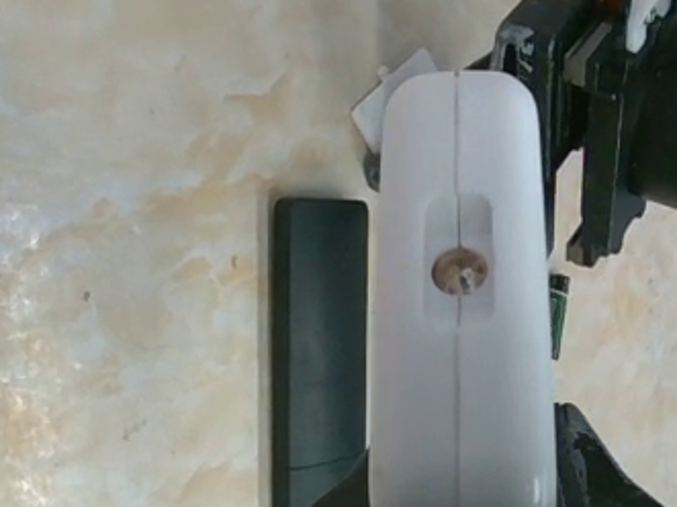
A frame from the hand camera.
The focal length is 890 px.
[request] What's the depth to the point at <444, 121>?
A: 9.0 cm
B: 15.7 cm
[reply] A
[request] From this vantage point, how far off is the point at <428, 473>?
A: 5.0 cm
B: 7.7 cm
[reply] B
[request] Checking: how far is the point at <628, 160> from my camera right now?
A: 43.2 cm
B: 26.3 cm
C: 9.7 cm
D: 16.0 cm
[reply] B
[request] Find the distance between the point at <199, 72> and the camera.
A: 19.9 cm
B: 29.5 cm
[reply] B
[request] Determine whether the point at <230, 369> is located at a distance greater than 50 cm from the camera.
A: No
B: Yes
[reply] A
